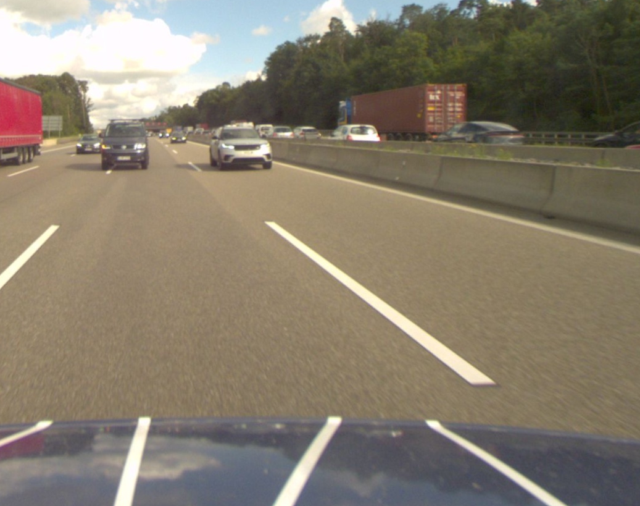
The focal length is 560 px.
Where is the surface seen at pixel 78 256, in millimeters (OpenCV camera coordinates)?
(-3257, 132, 7191)

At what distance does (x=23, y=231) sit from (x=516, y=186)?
8.67 metres

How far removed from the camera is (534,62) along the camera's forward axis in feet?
230

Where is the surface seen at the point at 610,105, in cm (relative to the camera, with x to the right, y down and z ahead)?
(3034, -1715, 7320)

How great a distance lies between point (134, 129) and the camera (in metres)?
22.3

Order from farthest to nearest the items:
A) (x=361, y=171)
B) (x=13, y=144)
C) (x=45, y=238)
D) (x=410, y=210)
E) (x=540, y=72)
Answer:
(x=540, y=72) > (x=13, y=144) > (x=361, y=171) > (x=410, y=210) > (x=45, y=238)

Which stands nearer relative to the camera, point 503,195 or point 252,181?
point 503,195

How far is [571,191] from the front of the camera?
1019cm

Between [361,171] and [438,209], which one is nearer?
[438,209]

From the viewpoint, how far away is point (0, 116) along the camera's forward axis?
67.4 ft

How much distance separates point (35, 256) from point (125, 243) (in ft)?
4.58

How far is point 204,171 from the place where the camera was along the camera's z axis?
21020mm

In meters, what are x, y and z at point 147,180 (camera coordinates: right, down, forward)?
(-5.64, -2.22, 17.62)

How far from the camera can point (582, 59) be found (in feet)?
239

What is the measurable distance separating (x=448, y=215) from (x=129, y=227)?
567 centimetres

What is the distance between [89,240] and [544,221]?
7.22 m

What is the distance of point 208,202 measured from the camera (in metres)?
12.6

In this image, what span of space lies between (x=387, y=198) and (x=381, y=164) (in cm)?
378

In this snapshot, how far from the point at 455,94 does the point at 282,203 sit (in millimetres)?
26111

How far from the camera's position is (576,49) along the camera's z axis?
68.4 metres

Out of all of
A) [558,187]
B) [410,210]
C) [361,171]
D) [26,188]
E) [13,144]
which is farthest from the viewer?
[13,144]

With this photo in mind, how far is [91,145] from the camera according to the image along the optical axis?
37093 millimetres
